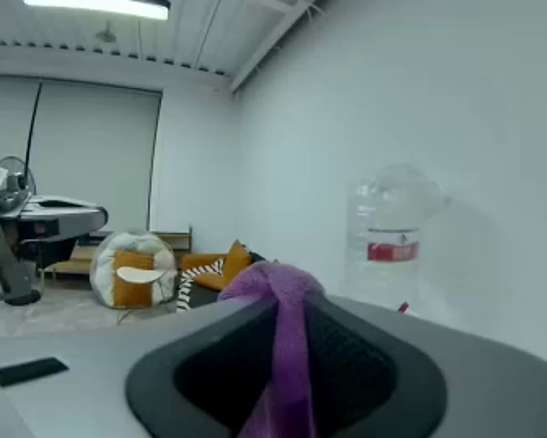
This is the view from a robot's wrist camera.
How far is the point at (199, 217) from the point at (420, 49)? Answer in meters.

3.143 meters.

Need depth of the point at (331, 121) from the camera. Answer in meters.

1.440 meters.

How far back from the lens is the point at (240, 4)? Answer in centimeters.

172.7 centimeters.

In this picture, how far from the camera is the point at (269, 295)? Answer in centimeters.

11.6 centimeters.

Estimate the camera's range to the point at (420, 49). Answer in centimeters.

80.6 centimeters.

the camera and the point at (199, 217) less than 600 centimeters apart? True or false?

True.

